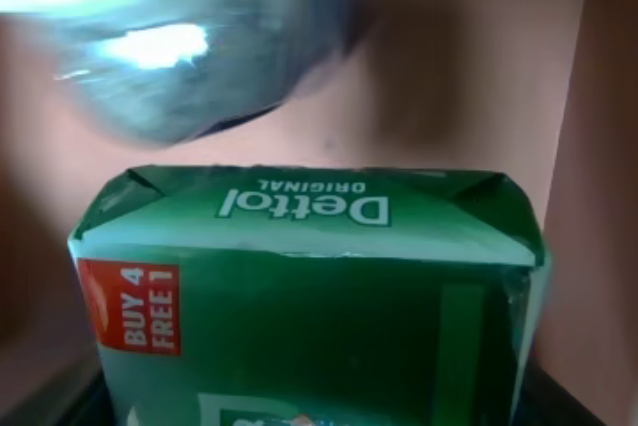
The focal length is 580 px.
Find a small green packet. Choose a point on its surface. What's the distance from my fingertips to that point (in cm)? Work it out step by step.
Where the fingertips would meet: pixel (301, 374), depth ≈ 9.5 cm
Small green packet: pixel (314, 297), depth ≈ 6.1 cm
Forward = object depth - fingertip depth = 6.1 - 9.5 = -3.4 cm
Right of the fingertips ≈ 0.1 cm
Down from the fingertips ≈ -2.1 cm
Distance = √(forward² + right² + down²) = √((-3.4)² + 0.1² + (-2.1)²) = 4.0 cm
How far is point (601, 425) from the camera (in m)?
0.062
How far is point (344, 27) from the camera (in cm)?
18.0
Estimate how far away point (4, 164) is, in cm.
21.2
